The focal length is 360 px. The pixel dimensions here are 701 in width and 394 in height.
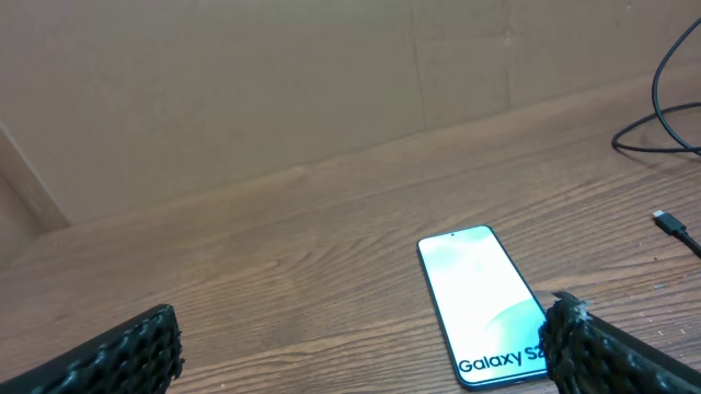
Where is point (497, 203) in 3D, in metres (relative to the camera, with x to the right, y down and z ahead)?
(0.165, 0.006, 0.399)

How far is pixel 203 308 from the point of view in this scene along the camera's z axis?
1.211 ft

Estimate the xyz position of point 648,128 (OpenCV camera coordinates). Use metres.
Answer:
(0.385, -0.090, 0.454)

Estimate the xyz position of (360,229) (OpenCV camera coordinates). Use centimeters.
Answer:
(1.2, 3.7, 42.1)

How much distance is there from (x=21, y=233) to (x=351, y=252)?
62.4 centimetres

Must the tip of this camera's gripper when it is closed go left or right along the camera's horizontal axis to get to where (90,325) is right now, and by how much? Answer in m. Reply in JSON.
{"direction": "left", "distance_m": 0.289}

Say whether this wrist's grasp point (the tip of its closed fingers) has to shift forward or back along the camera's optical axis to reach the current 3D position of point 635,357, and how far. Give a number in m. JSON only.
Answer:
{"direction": "back", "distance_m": 0.026}

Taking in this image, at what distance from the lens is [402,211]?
0.431 metres

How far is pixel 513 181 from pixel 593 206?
3.61 inches

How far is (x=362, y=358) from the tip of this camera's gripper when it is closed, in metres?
0.202

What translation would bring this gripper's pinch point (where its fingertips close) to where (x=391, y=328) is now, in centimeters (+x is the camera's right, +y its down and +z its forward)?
(3.4, 7.4, 19.6)

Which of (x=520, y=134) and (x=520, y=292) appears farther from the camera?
(x=520, y=134)

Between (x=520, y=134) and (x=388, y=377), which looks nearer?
(x=388, y=377)

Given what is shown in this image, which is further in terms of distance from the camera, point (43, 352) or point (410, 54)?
point (410, 54)

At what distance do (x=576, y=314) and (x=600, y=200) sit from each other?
13.47 inches

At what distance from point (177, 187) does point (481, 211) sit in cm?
51.2

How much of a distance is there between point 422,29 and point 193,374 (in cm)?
53.8

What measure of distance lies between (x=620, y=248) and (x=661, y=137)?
22.9 centimetres

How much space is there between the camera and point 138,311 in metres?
0.391

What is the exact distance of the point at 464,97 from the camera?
602mm

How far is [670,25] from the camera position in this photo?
0.573 meters

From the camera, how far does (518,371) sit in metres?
0.229

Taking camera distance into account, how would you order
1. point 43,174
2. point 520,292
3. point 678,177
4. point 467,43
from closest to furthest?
point 520,292, point 678,177, point 467,43, point 43,174

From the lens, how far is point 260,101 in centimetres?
57.5

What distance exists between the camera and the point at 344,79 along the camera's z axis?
0.571m

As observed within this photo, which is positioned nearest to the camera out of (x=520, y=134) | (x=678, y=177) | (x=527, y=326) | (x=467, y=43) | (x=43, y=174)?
(x=527, y=326)

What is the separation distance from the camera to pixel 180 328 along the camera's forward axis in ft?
0.275
